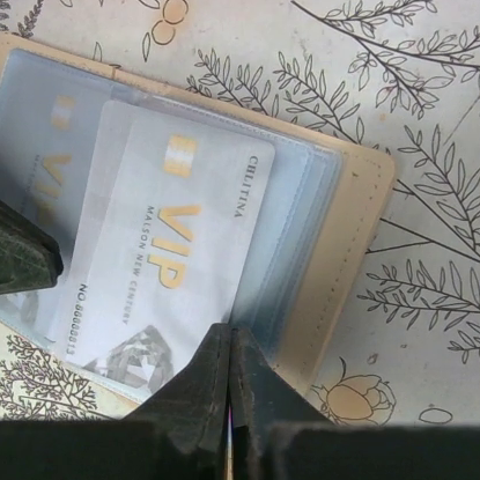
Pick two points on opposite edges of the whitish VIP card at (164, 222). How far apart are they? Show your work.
Real size ≈ 8.6 cm
Edge pixels: (122, 380), (192, 121)
Size in the image = √((192 − 122)² + (380 − 121)²) = 268 px
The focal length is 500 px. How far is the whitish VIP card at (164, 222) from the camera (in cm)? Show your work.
Depth = focal length × real size / size in the image = 500 × 8.6 / 268 = 16.0 cm
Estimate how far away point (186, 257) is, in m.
0.153
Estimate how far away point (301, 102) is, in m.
0.150
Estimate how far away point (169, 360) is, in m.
0.159
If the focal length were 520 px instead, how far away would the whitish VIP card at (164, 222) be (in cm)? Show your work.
Depth = focal length × real size / size in the image = 520 × 8.6 / 268 = 16.7 cm
